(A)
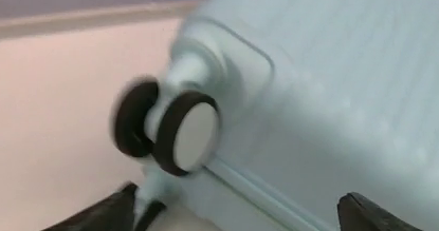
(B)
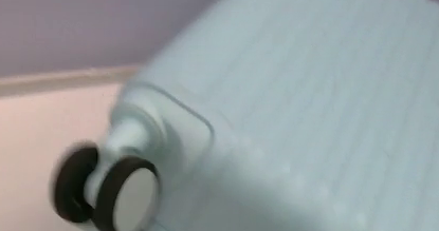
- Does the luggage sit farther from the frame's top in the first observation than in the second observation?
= no
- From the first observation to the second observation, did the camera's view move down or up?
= up
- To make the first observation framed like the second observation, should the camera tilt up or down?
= up
